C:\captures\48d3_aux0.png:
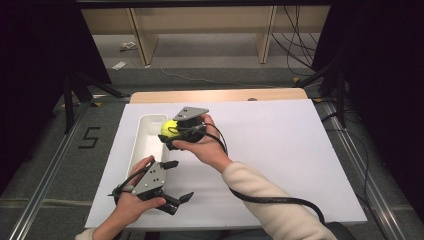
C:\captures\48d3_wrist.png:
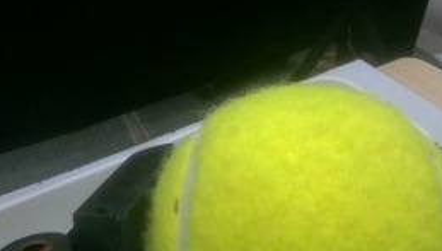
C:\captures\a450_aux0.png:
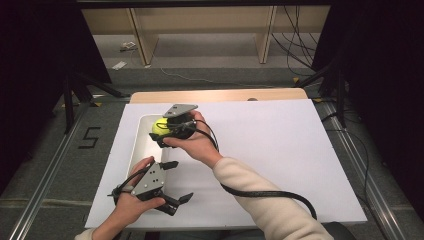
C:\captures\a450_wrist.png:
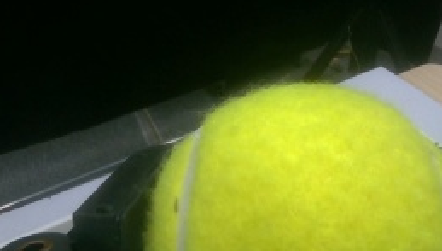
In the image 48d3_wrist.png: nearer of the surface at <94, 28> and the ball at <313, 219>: the ball at <313, 219>
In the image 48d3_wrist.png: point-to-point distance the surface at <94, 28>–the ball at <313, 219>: 113.2 cm
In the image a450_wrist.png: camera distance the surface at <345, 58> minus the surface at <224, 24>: 34.5 cm
